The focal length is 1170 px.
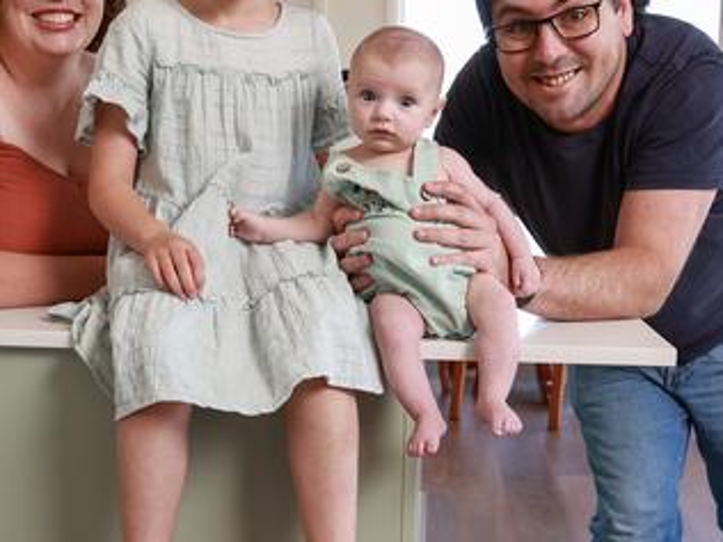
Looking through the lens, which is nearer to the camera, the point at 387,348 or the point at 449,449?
the point at 387,348

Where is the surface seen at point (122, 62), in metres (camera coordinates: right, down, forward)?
(-0.30, -0.26, 1.44)

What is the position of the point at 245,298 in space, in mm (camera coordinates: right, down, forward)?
(-135, 32, 1358)

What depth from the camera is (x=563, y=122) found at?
1816mm

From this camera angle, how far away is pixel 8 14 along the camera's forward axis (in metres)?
1.60

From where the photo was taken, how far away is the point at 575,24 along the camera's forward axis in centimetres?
170

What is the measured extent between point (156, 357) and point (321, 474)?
0.23 meters

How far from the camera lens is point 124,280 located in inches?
53.5

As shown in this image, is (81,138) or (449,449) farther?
(449,449)

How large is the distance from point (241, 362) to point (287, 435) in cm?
11

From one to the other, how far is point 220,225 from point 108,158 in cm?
17

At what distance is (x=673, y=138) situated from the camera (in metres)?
1.69

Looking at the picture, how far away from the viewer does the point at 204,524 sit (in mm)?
1420

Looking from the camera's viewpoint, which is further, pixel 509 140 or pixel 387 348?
pixel 509 140

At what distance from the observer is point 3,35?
1.62 metres

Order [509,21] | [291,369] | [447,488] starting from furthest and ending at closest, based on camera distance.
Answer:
[447,488] → [509,21] → [291,369]

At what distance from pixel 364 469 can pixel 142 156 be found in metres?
0.49

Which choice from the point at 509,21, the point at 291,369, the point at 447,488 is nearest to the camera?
the point at 291,369

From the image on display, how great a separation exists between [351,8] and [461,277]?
5432mm

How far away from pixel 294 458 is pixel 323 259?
242 mm

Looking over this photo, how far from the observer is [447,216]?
4.66ft

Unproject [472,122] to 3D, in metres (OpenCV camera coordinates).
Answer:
(0.18, -0.24, 1.97)

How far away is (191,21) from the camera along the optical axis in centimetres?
148
